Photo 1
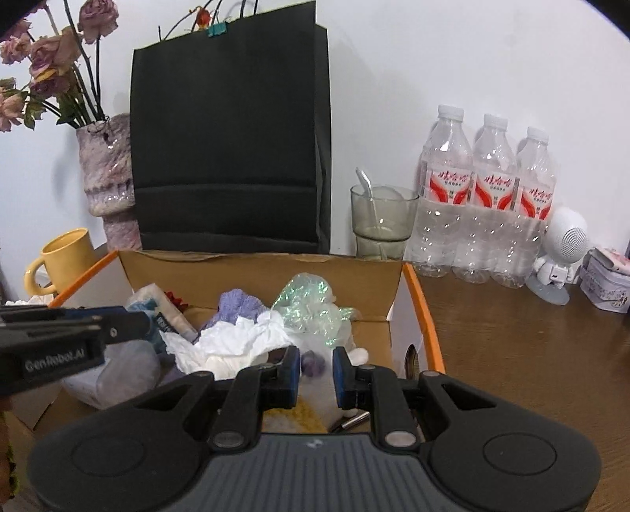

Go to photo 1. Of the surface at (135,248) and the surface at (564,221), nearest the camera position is the surface at (564,221).
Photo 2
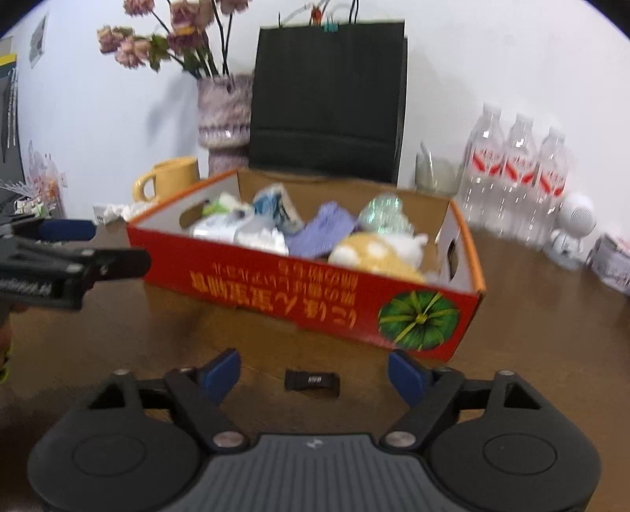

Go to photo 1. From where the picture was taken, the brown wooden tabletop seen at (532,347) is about 25.4cm away.
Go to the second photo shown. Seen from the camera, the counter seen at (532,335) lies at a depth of 24.3cm.
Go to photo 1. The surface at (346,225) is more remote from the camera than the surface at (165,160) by 12.0cm.
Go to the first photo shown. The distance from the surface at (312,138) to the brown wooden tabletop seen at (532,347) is 31.9cm.
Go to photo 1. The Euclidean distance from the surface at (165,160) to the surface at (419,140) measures 32.6cm.
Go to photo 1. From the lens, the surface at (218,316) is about 26.7cm away.
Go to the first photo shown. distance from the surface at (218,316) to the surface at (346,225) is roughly 23.6cm
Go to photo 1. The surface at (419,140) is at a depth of 33.9cm.
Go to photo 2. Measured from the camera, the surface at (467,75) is 36.0cm away.
